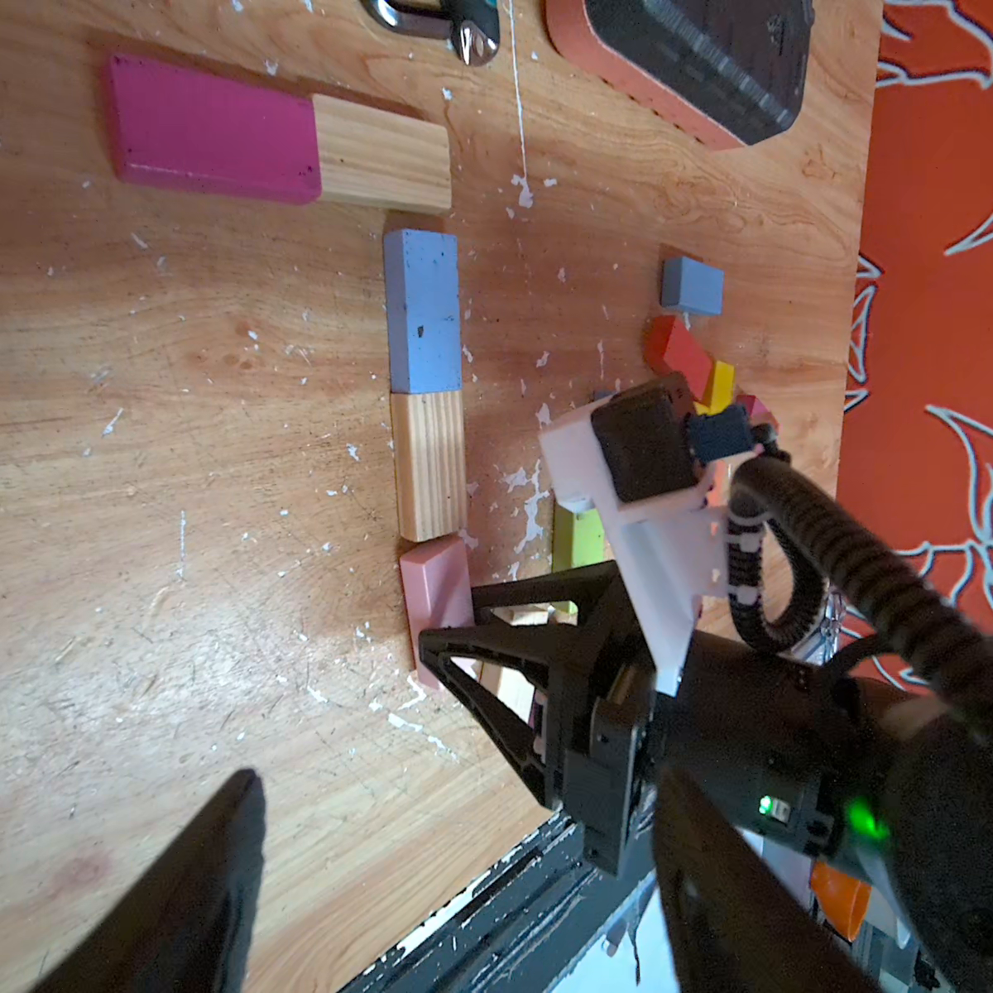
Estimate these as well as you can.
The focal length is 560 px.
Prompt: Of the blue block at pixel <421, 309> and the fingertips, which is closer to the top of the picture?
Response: the blue block at pixel <421, 309>

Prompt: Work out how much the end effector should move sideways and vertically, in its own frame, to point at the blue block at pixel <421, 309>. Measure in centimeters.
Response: left: 1.5 cm, up: 4.4 cm

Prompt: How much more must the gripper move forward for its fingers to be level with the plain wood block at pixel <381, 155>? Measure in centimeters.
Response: 17.1 cm

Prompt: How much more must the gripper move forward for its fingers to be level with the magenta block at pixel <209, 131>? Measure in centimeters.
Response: 13.0 cm

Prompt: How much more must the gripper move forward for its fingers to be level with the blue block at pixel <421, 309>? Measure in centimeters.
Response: 16.7 cm

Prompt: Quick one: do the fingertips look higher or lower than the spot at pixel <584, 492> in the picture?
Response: lower

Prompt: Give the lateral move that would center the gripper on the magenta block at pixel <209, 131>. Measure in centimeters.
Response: left: 7.4 cm

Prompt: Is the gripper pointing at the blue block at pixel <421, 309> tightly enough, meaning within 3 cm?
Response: nope

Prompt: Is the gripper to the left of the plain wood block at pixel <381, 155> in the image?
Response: nope

